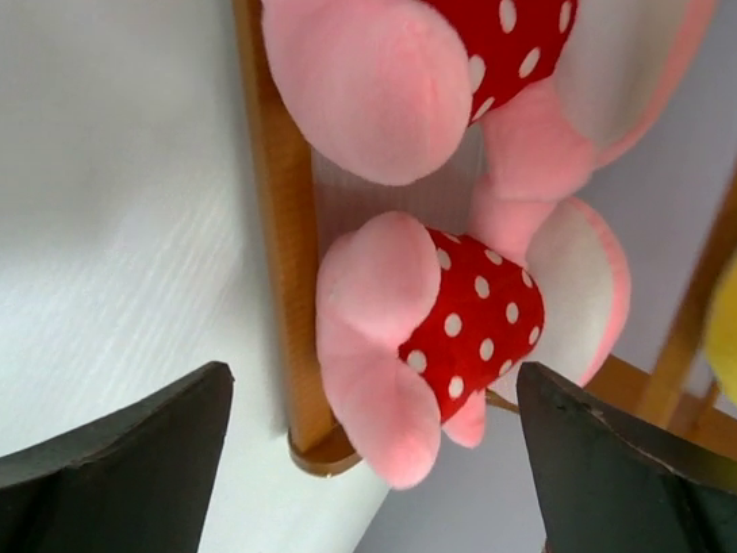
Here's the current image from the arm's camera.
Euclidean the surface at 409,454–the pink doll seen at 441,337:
4.5 centimeters
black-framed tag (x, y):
Not in the image
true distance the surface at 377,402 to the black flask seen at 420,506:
Not in view
